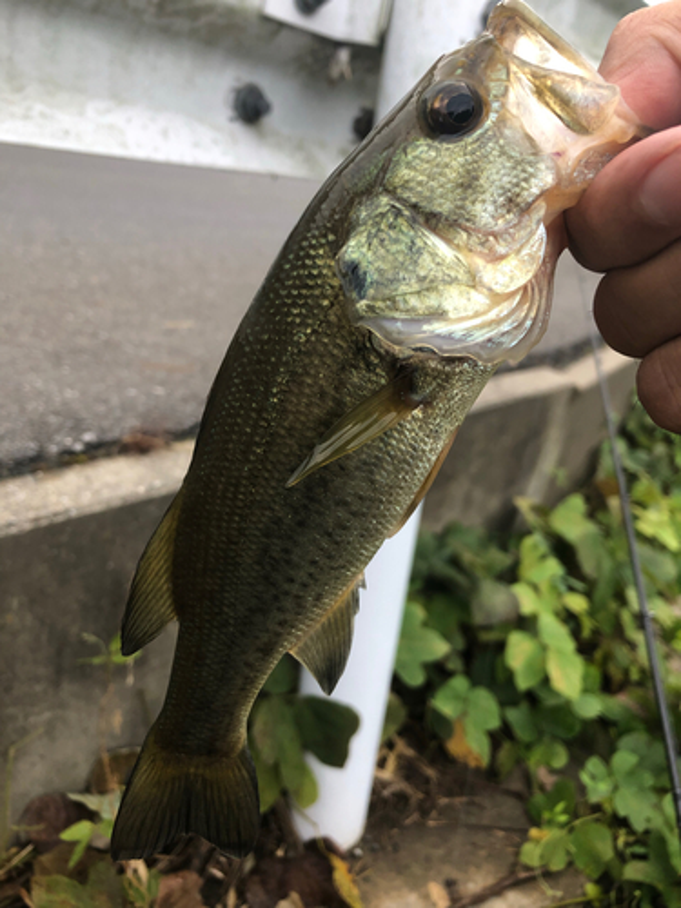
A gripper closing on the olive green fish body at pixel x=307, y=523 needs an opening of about 4.6 cm.
